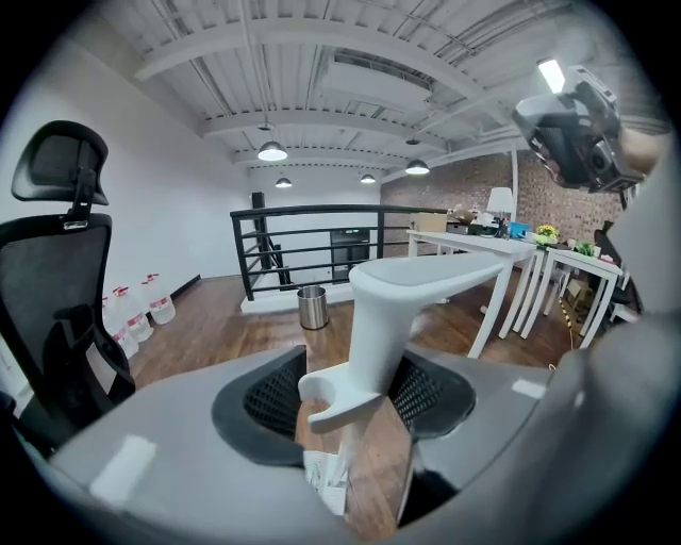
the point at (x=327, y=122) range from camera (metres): 2.46
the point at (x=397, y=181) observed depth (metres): 5.78
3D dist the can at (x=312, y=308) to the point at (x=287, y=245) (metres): 5.95
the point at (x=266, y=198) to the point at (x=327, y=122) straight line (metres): 4.34
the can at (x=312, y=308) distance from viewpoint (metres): 1.23
